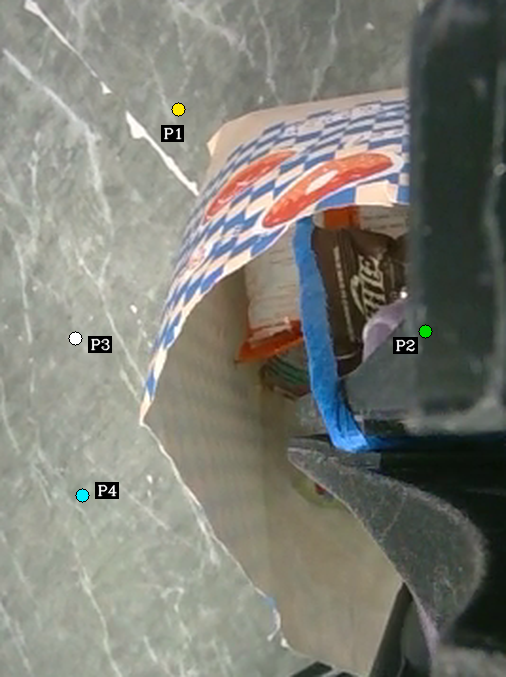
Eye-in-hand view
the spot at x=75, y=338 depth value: 24 in
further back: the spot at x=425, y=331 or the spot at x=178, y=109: the spot at x=178, y=109
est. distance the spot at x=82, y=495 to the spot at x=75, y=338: 6 in
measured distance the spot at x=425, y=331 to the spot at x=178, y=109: 21 in
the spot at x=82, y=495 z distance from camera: 25 in
